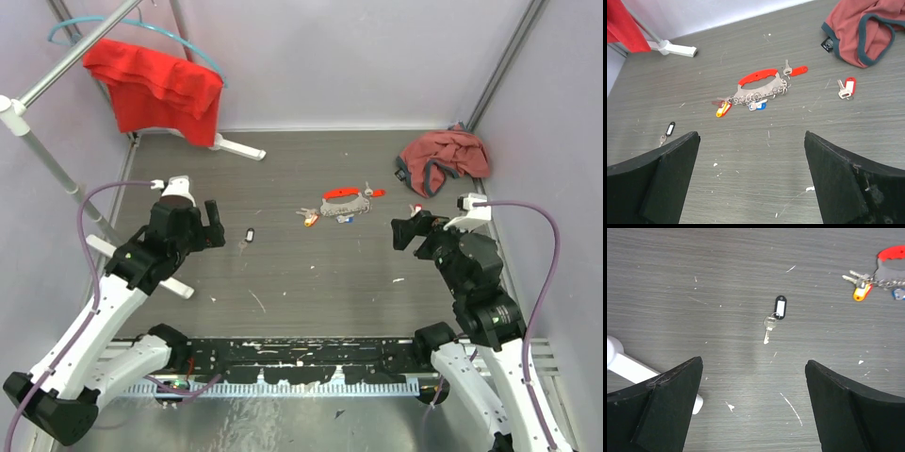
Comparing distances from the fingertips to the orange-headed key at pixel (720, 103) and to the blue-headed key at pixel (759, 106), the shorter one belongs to the blue-headed key.
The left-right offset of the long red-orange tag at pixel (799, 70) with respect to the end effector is 4.8 inches right.
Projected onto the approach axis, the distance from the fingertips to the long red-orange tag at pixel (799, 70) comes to 12.2 inches.
